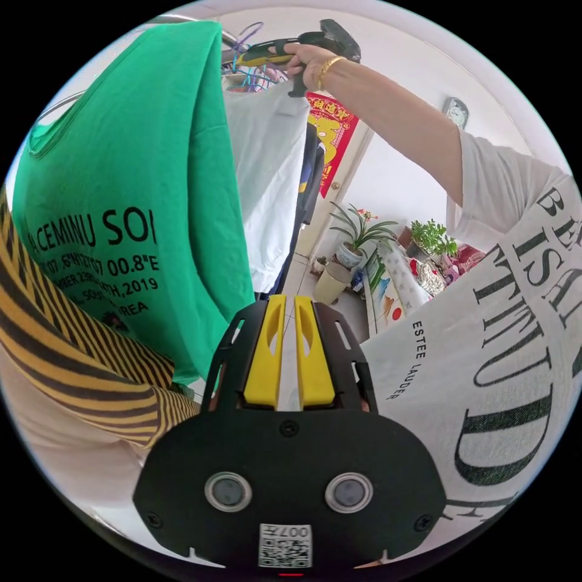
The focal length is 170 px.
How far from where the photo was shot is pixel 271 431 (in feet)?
0.147

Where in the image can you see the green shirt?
(121, 182)
